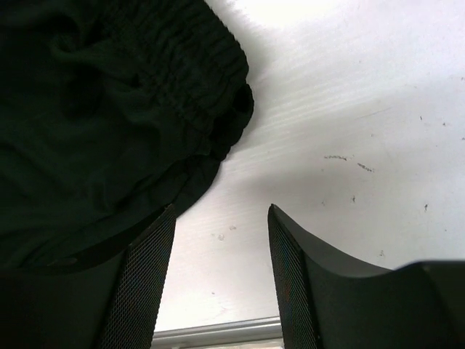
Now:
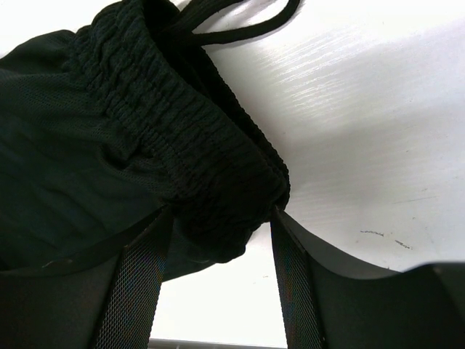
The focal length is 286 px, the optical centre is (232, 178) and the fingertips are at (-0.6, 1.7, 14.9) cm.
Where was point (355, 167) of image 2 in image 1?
[314, 84]
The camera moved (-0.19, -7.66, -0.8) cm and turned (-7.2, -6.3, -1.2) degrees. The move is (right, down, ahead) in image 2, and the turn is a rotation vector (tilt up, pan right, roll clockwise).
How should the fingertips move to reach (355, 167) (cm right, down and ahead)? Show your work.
Same point in image 1: (314, 84)
Lens distortion: small
Corrected for the turn = (314, 84) rotated by (7.2, 6.3, 1.2) degrees = (357, 40)
Disparity in y = 40 - 167 = -127 px
Pixels from centre = 40 - 178 = -138 px
Depth = (focal length * move down - pixels from centre * move ahead) / disparity = (286 * (-7.66) - (-138) * (-0.8)) / (-127) = (-2190.76 - 110.4) / (-127) = -2301.16 / (-127) = 18.1 cm
Right of the camera = (x - centre x) * depth / focal length = (355 - 232) * 18.1 / 286 = 7.8 cm
Down from the camera = (y - centre y) * depth / focal length = (167 - 178) * 18.1 / 286 = -0.7 cm
Offset = (right, down, depth) - fingertips = (7.8, -0.7, 18.1) - (-0.6, 1.7, 14.9) = (8.4, -2.4, 3.2) cm
Is that point where the fingertips would close? no
